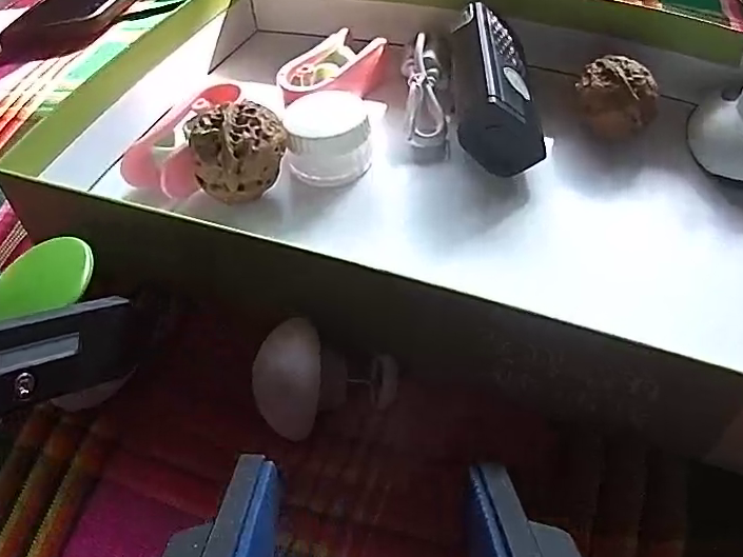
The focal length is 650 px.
Would the walnut seen at (236, 140) get closer to the centre if the camera's view shifted left?
A. no
B. yes
B
If the robot kept only the right half of the image, would the walnut seen at (236, 140) still be visible?
A. yes
B. no
B
